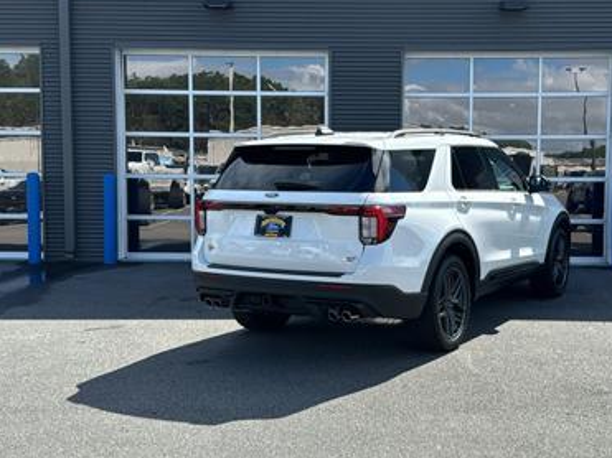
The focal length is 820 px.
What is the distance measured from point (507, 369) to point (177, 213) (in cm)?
737

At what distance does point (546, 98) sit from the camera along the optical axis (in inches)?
470

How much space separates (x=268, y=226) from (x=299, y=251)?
1.08 ft

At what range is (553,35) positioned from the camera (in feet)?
38.6

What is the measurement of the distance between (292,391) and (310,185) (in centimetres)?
155

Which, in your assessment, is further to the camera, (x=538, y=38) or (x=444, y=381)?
(x=538, y=38)

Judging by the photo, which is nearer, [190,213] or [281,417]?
[281,417]

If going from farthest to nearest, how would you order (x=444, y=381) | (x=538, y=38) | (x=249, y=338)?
(x=538, y=38), (x=249, y=338), (x=444, y=381)

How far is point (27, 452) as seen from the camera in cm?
467

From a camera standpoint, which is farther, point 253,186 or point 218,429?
point 253,186

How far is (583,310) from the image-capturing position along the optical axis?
850 centimetres

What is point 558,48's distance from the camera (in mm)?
11768

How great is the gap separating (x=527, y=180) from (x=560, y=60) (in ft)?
14.0

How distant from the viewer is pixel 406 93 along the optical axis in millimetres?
12171

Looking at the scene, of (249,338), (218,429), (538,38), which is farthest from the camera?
(538,38)

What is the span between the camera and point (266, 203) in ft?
20.6

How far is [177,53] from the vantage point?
12.5 m

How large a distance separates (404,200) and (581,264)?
658 cm

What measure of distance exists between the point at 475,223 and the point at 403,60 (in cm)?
551

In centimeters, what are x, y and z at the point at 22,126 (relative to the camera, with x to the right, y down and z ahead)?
(-426, -156, 1269)

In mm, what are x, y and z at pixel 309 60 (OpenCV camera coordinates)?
(55, -2542, 12320)

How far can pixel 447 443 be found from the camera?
4643mm

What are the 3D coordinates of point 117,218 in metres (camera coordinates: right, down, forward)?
(-2.78, -0.16, 12.40)
